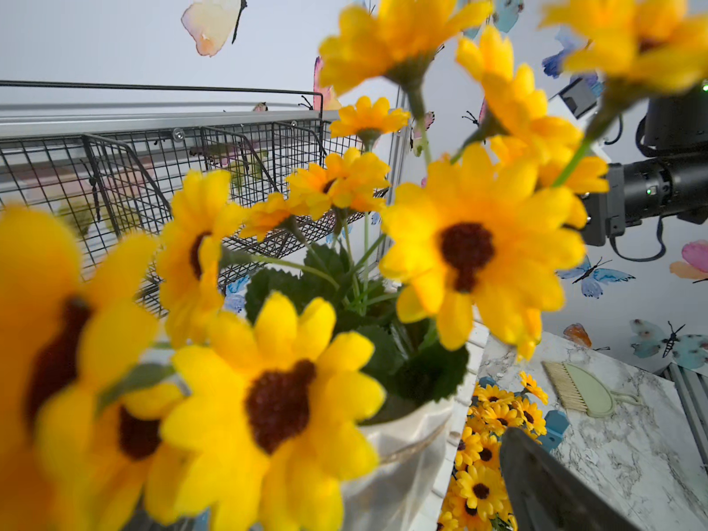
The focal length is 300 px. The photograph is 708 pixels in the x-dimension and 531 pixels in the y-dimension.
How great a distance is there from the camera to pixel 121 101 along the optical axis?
0.295 meters

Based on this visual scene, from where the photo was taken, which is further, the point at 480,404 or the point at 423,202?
the point at 480,404

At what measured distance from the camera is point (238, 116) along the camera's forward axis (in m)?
0.390

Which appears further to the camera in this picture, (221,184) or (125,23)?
(125,23)

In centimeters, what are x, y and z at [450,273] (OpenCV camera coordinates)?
(2.1, 0.2, 6.5)

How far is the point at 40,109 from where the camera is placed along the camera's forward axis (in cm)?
24.9

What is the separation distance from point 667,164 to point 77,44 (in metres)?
0.547

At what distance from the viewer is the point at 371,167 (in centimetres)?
10.8

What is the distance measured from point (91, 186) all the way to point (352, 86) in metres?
0.344

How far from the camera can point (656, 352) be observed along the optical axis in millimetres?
675

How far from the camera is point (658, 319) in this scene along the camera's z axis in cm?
65.4

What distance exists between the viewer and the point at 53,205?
28.0 cm

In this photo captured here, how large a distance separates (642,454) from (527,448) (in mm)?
645

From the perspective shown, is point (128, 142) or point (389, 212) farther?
point (128, 142)

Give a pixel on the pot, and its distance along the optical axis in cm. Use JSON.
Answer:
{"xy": [402, 459], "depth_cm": 9.8}

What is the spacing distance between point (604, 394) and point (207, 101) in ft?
2.677

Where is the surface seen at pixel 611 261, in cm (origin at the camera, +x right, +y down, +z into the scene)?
(56.4, -0.8, 66.4)

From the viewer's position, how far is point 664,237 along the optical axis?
0.605 m
